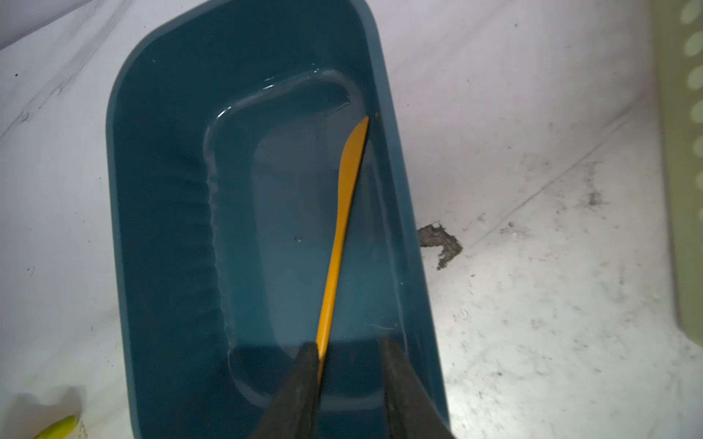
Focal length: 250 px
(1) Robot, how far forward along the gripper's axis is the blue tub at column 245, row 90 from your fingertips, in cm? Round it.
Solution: 14 cm.
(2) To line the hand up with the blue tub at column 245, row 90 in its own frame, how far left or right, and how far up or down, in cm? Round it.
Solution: 7 cm left, then 8 cm up.
